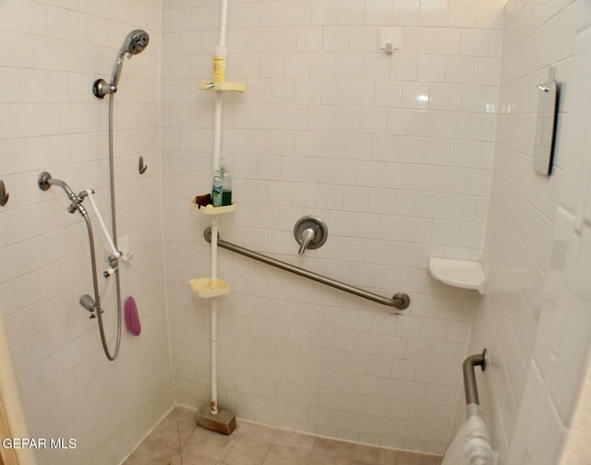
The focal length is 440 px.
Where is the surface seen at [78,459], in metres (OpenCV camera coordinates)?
(-0.85, 0.89, 1.74)

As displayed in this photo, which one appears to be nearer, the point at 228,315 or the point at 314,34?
the point at 314,34

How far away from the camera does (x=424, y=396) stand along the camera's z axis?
2.03m

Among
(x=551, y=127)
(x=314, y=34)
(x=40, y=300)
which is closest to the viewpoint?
(x=551, y=127)

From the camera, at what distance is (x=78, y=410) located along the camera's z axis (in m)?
1.72

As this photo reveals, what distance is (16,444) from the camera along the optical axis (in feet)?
2.17

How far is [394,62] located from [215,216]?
987mm

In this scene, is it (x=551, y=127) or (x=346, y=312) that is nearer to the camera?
(x=551, y=127)

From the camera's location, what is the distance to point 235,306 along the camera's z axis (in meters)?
2.14

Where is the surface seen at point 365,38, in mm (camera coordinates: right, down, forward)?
(276, -770, 1753)

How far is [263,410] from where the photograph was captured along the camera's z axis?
2.24 metres

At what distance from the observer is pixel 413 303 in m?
1.94

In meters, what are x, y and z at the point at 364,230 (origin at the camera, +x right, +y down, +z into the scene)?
(0.30, -0.01, 1.91)

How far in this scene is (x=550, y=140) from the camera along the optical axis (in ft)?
3.01

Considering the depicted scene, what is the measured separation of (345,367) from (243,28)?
1579mm

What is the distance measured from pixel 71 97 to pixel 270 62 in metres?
0.78

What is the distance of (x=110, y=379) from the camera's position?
6.23ft

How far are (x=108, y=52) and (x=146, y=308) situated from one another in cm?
112

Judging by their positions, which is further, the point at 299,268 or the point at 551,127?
the point at 299,268

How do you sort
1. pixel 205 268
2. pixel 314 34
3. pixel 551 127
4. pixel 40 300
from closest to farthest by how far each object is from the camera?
1. pixel 551 127
2. pixel 40 300
3. pixel 314 34
4. pixel 205 268

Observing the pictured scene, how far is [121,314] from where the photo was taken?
1900 mm

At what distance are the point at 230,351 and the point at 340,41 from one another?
152 cm

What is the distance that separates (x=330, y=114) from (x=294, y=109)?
0.16m
